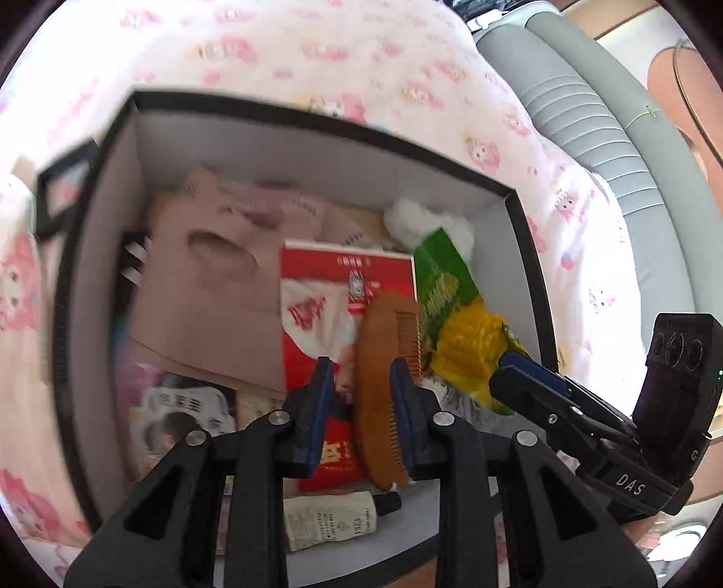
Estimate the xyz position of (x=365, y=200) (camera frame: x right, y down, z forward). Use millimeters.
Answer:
(4, -75, 211)

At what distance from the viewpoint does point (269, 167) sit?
0.156 metres

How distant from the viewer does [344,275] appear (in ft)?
0.506

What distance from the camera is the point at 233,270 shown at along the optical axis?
12.3 centimetres

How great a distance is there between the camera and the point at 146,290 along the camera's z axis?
0.321 ft

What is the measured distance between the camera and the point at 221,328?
0.381 feet

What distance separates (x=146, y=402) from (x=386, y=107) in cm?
40.9

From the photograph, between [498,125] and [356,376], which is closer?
[356,376]

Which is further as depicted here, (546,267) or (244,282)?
(546,267)

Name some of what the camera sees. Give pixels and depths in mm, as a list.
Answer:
- red packet (316,289): 145 mm
- open black box (316,117): 126 mm

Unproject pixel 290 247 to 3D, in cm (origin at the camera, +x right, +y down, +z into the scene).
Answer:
(-3.6, -2.5, 14.0)

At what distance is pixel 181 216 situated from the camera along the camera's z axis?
11.5 centimetres

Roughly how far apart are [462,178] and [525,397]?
6.41 inches

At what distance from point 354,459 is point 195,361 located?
103mm

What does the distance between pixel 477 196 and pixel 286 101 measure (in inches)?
8.94

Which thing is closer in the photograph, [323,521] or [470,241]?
[323,521]

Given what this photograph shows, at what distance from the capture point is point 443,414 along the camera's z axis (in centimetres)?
8.0

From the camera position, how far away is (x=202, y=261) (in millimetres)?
114
